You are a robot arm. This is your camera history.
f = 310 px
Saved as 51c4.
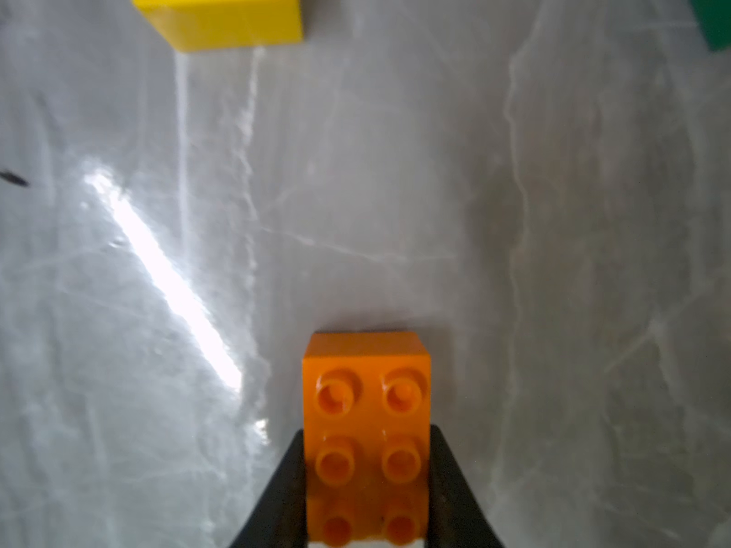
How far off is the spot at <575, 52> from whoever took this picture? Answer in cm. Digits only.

9.0

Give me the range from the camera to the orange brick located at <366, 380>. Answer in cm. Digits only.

7.6

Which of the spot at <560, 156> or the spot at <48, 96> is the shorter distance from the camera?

spot at <48, 96>

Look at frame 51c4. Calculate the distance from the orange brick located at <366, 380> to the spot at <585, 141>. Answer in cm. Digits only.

9.2

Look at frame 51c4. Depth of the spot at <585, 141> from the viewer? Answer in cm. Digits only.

9.5

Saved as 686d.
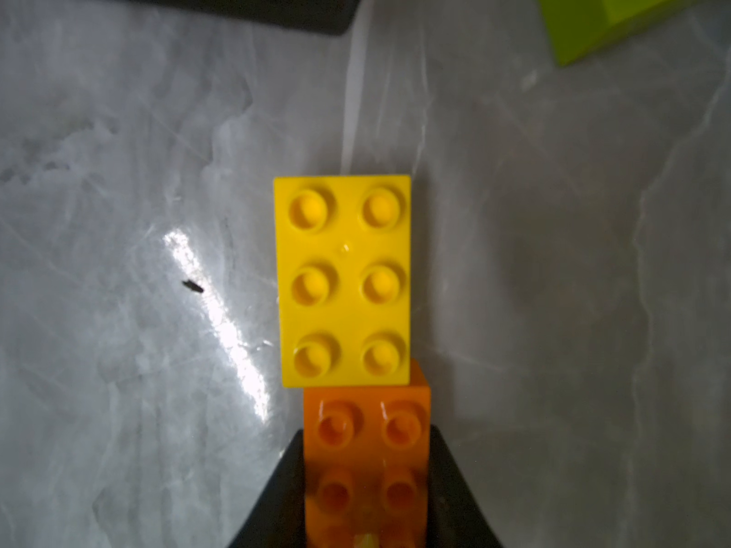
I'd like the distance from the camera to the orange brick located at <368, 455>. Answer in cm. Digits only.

7.6

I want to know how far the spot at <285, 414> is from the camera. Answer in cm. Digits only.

9.7

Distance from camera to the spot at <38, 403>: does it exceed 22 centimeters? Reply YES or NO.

NO

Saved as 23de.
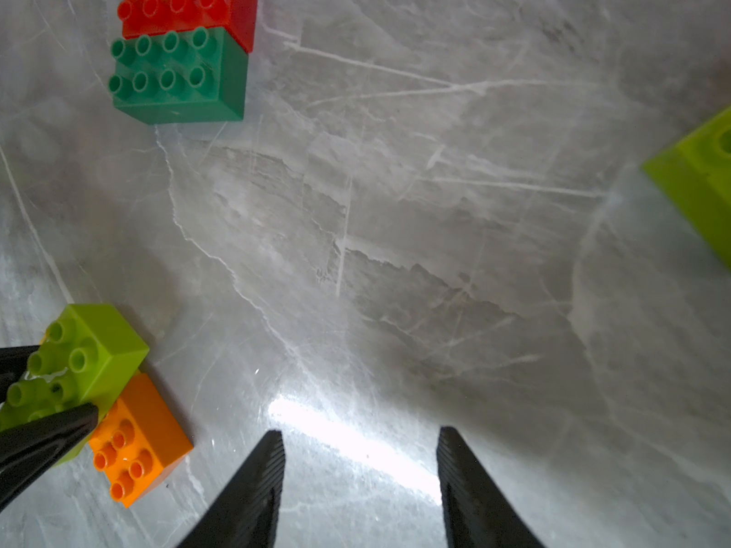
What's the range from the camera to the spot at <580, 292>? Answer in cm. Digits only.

12.1

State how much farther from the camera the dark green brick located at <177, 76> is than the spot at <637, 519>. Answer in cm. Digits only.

2.3

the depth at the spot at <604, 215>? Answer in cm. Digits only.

11.9

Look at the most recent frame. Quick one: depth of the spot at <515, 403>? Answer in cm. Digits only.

12.6

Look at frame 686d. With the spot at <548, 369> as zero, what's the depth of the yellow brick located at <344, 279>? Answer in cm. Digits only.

-2.7

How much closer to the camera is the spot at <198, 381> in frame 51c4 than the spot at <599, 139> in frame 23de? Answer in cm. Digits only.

2.8

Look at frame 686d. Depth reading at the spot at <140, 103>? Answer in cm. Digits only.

8.4

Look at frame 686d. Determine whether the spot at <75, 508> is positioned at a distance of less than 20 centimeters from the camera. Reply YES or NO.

YES

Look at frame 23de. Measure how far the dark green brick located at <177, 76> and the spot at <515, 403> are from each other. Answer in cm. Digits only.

19.9

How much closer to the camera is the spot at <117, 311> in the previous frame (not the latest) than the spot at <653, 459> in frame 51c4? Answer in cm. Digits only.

3.2

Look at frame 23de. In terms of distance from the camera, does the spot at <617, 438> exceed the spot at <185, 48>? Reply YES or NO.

NO

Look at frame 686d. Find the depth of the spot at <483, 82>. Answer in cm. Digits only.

8.8

